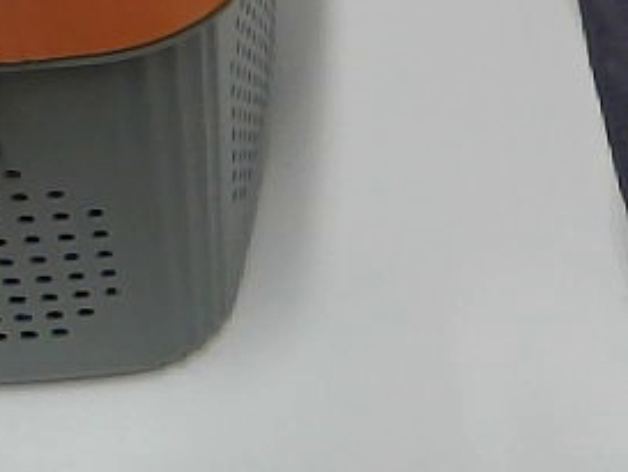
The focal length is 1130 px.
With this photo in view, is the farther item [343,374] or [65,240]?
[343,374]

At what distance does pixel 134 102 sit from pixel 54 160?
1.25 inches

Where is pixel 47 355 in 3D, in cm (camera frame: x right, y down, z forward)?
(-9.5, 4.3, 41.3)

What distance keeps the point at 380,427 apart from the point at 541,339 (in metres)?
0.076

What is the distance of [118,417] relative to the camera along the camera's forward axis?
423mm

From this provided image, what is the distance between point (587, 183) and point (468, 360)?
11.4cm

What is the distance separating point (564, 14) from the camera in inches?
22.96

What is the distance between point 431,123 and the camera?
52.8 centimetres

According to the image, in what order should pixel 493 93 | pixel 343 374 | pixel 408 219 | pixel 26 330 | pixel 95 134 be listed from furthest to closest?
pixel 493 93, pixel 408 219, pixel 343 374, pixel 26 330, pixel 95 134

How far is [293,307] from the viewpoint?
45.7cm

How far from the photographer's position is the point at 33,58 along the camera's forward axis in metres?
0.292

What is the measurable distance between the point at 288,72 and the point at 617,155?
16.2 centimetres

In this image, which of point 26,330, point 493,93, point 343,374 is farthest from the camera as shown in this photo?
point 493,93

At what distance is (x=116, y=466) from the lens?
410 mm

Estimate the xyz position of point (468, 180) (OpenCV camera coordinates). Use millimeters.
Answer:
(69, -25, 503)

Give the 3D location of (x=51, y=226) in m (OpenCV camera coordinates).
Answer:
(-0.081, -0.003, 0.355)

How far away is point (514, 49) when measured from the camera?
0.563m

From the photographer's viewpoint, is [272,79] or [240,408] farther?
[272,79]

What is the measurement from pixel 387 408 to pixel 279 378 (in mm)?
43

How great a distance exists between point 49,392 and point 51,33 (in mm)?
182

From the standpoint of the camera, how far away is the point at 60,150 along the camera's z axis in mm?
329

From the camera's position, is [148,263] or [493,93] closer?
[148,263]

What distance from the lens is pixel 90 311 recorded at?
396mm
